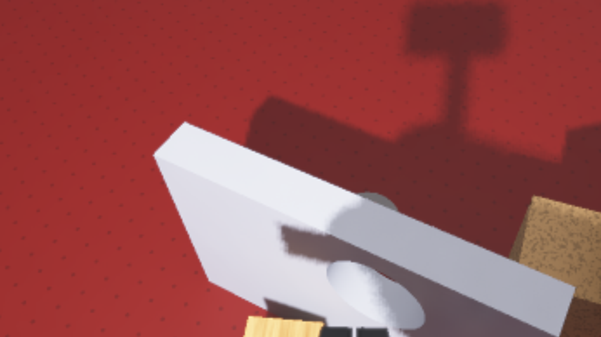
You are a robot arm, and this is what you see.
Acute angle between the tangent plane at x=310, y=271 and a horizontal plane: 90°
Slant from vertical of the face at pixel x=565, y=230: 90°
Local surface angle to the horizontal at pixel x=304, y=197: 0°
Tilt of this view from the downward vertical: 39°
